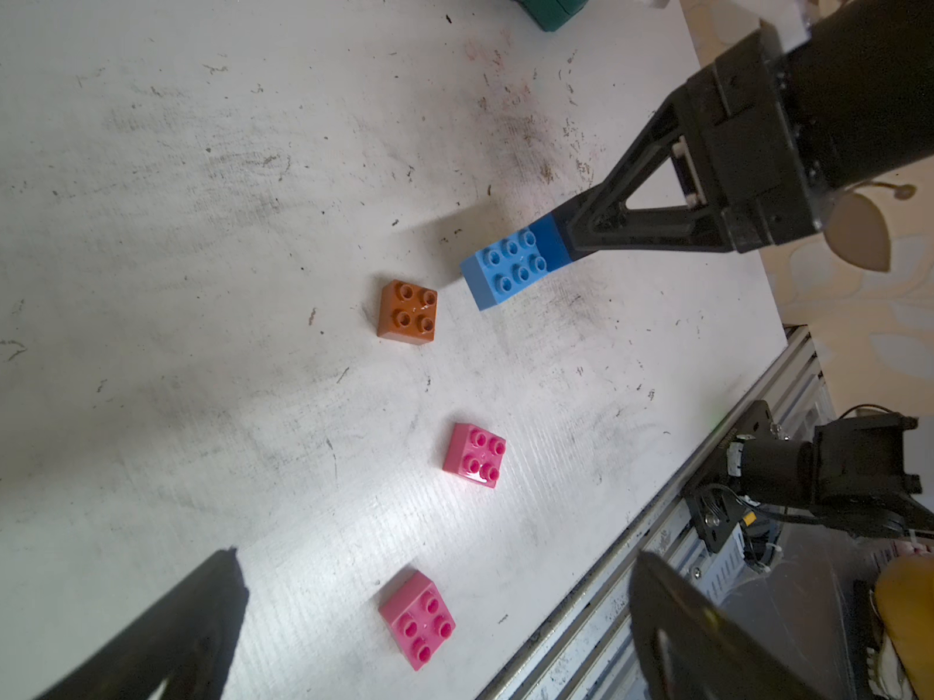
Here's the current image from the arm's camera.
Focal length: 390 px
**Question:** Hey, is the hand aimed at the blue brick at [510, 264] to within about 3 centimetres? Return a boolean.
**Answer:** false

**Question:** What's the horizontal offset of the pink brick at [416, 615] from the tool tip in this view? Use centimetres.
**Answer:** left: 1.1

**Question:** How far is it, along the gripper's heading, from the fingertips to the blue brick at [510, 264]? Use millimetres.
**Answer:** 180

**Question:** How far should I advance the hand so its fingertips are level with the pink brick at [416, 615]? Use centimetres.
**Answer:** 7.2

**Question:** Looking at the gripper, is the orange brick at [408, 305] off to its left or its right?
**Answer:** left

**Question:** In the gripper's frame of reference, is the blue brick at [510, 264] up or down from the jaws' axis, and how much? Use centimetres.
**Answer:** up: 2.2

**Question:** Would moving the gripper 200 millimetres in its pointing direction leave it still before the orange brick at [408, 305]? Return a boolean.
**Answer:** false

